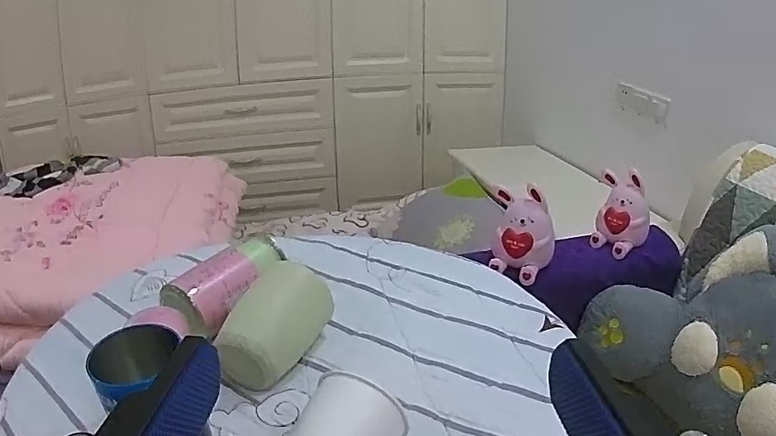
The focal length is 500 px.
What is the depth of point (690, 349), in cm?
67.3
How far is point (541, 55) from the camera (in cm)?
187.4
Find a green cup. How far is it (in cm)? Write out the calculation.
Location: (276, 322)
Edges: (239, 300), (304, 354)
Size in pixels = sqrt((304 - 239)^2 + (354 - 300)^2) = 85 px
True size: about 7.2 cm
Distance from the camera = focal length * true size / size in pixels = 500 * 7.2 / 85 = 42.4 cm
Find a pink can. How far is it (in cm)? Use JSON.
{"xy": [204, 293], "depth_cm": 43.8}
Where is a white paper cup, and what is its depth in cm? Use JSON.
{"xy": [348, 428], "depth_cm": 28.8}
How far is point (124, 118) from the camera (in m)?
1.904
